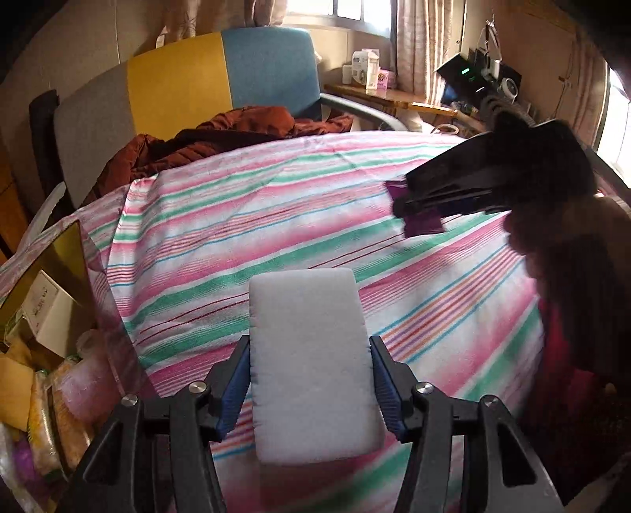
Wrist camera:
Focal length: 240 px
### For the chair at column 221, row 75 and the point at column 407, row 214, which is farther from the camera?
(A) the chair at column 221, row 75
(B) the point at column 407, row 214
A

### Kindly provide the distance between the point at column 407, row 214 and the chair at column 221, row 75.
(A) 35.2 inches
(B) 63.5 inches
A

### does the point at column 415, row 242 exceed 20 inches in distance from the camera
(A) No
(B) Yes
A

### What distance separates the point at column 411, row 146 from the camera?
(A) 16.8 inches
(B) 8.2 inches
A

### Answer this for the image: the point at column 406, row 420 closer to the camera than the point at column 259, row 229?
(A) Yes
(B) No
A

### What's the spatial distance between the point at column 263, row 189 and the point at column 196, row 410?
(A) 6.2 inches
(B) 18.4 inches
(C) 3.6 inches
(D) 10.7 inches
D

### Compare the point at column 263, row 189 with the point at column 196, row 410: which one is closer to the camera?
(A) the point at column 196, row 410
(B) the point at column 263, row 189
A

